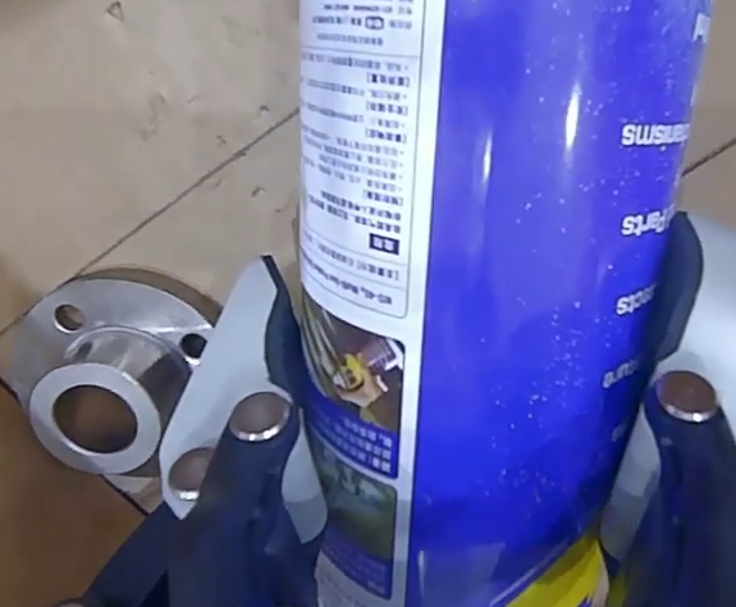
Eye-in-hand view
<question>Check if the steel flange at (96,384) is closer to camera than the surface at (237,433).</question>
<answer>no</answer>
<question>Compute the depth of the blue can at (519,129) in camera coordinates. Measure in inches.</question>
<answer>2.8in</answer>
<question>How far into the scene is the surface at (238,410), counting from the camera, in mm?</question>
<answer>95mm</answer>
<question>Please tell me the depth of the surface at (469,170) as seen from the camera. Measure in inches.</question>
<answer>3.0in</answer>
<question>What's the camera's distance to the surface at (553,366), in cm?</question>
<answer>9.3cm</answer>
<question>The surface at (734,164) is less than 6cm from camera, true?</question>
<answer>no</answer>
